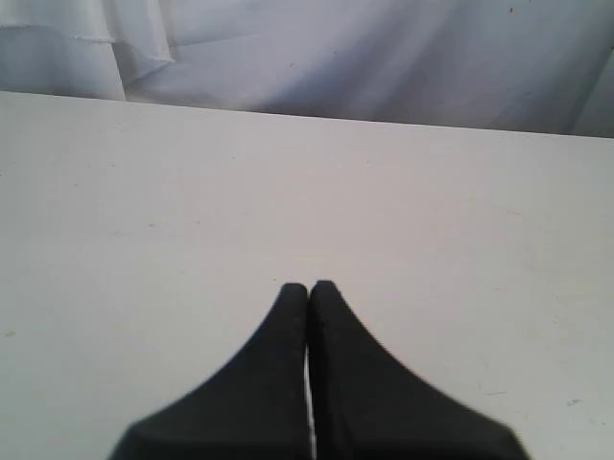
Q: Which is at a greater distance from the camera, pixel (342,392) or pixel (215,220)? Use a full sentence.
A: In terms of distance to the camera, between pixel (342,392) and pixel (215,220) the larger belongs to pixel (215,220).
Q: Pixel (362,318) — depth? Tell me briefly.
A: The depth of pixel (362,318) is 36.2cm.
Q: Distance of pixel (158,323) from the lens? Tell me briefly.
A: The camera depth at pixel (158,323) is 34.8cm.
Q: I want to know how far pixel (445,95) is from the camera. Tell me briefly.
A: The camera is separated from pixel (445,95) by 85.0cm.
Q: Work out whether pixel (326,218) or pixel (529,106) is the more distant one. Use a full sentence.
A: Ranking pixel (326,218) and pixel (529,106) by depth, the farther comes out as pixel (529,106).
Q: I need the actual distance from pixel (342,392) to pixel (215,220), not the on-screen one. Tell me briefly.
A: Taking depth into account, pixel (342,392) and pixel (215,220) are 40.0cm apart.
Q: how far is pixel (326,218) from pixel (362,318) in real life
Tell me briefly.
A: distance from pixel (362,318) to pixel (326,218) is roughly 13.3cm
